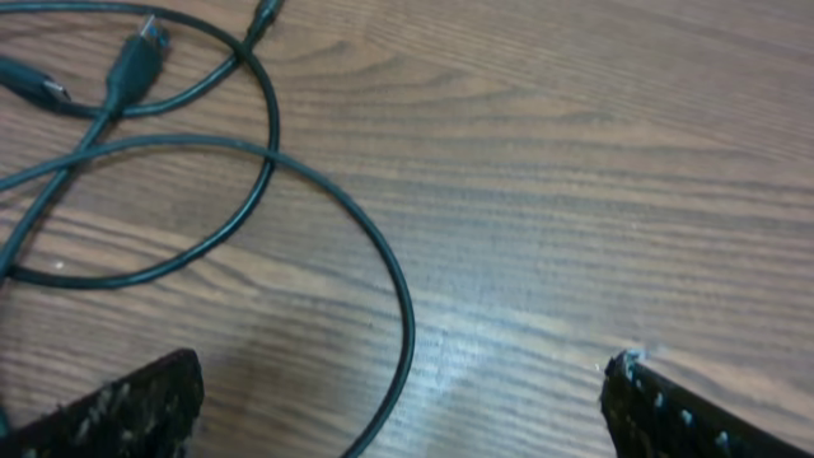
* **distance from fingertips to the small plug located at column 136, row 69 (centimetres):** 17.6
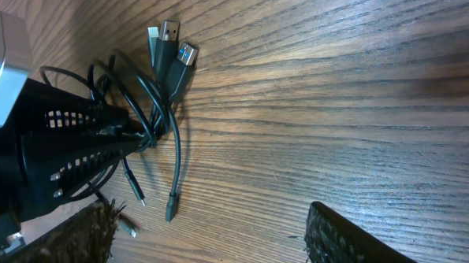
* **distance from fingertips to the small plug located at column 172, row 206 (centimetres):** 15.9
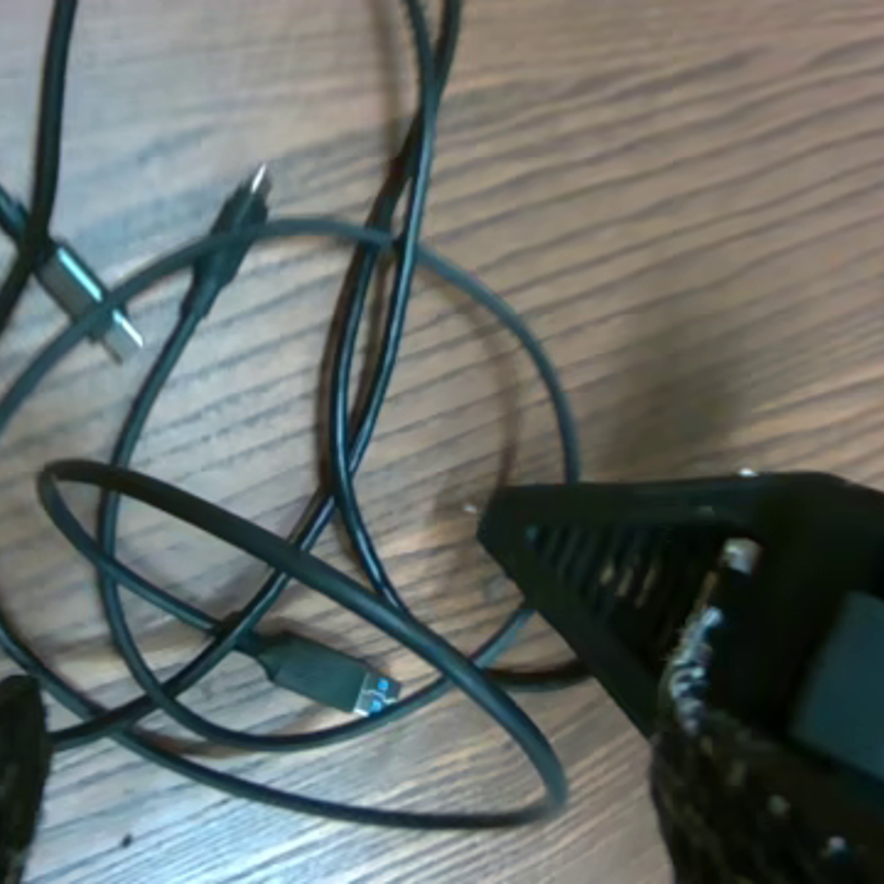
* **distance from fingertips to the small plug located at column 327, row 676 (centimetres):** 12.1
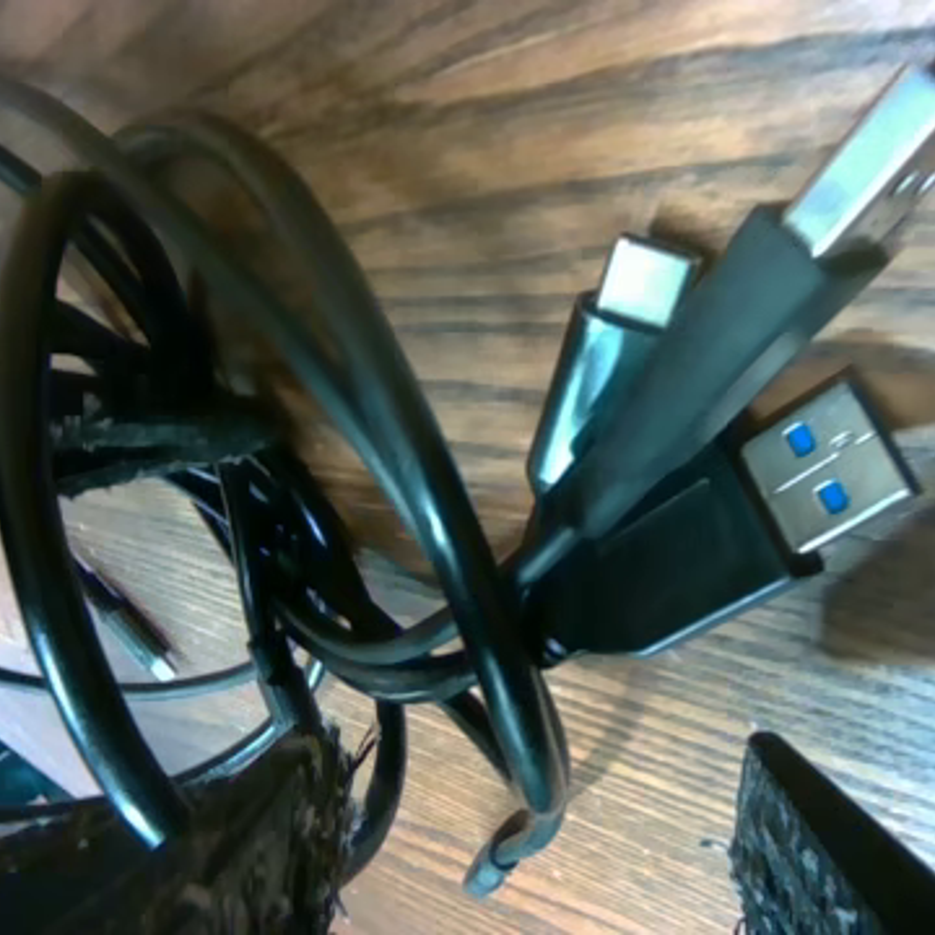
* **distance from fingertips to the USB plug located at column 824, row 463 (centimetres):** 4.6
